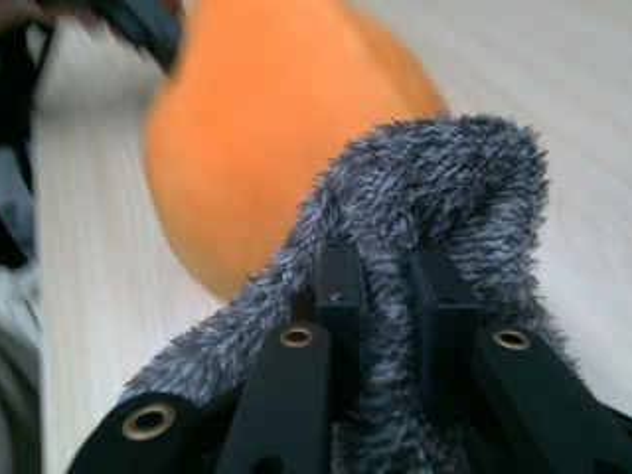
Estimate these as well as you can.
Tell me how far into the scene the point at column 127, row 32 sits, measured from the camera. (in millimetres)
The range from the camera to the point at column 127, row 32 is 162 mm.
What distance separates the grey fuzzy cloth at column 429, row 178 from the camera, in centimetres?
The depth of the grey fuzzy cloth at column 429, row 178 is 8.2 cm.
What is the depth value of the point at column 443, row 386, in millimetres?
Measured from the camera, the point at column 443, row 386 is 72 mm away.
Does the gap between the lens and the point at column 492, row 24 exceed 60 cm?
No
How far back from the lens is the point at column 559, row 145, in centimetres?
The z-distance from the camera to the point at column 559, row 145 is 22.6 cm.
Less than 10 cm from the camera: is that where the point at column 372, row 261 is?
Yes
